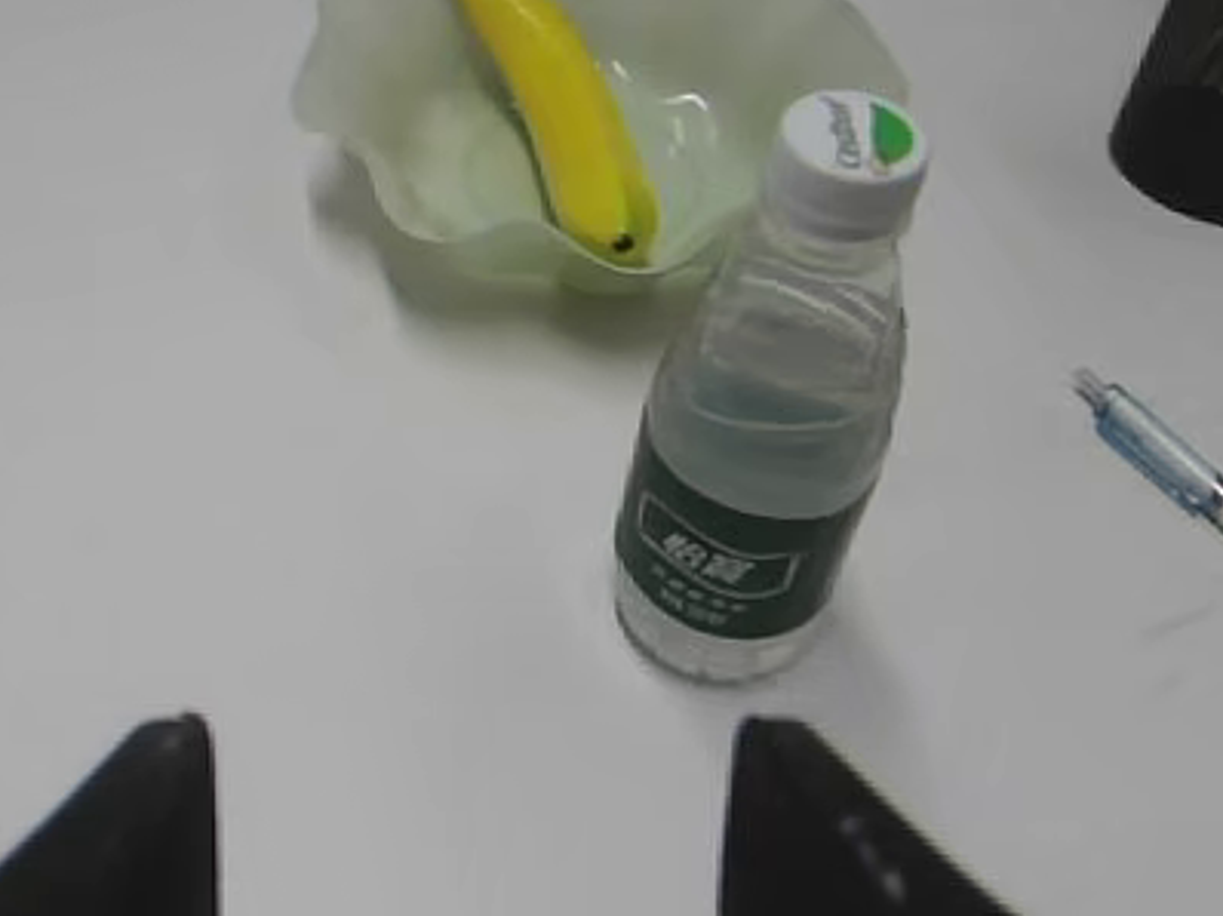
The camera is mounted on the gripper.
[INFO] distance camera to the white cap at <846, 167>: 0.305 meters
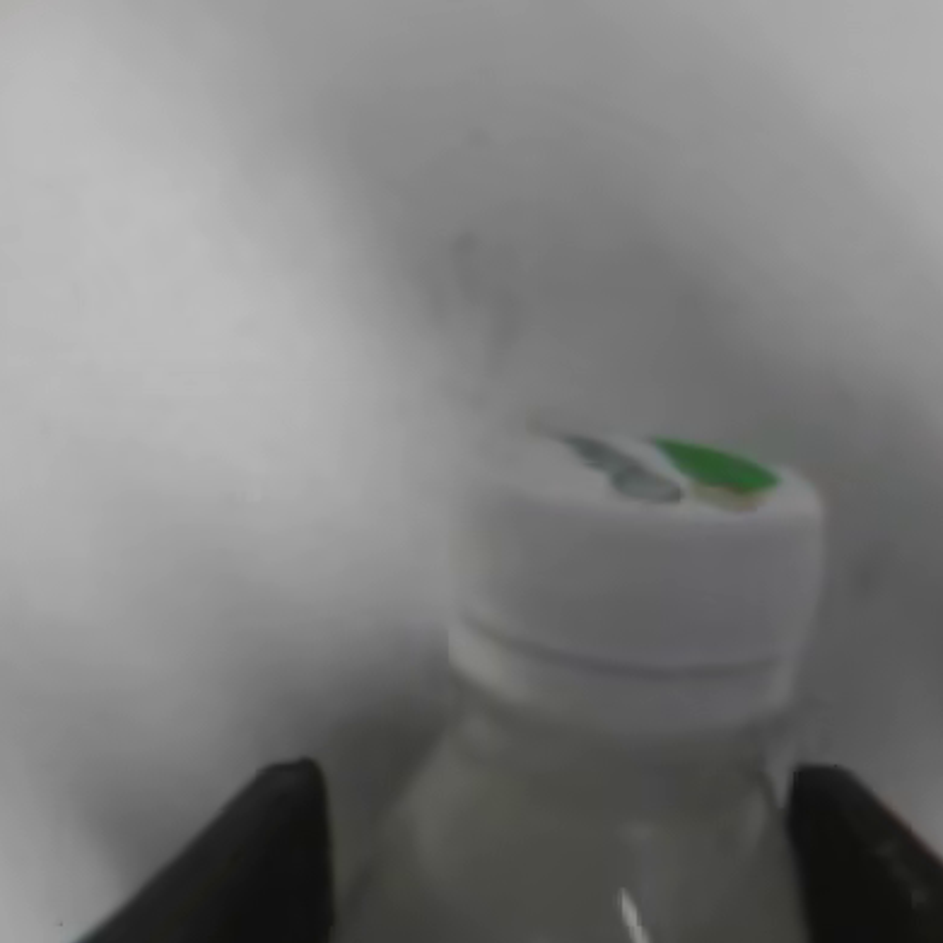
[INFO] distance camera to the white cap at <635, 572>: 0.121 meters
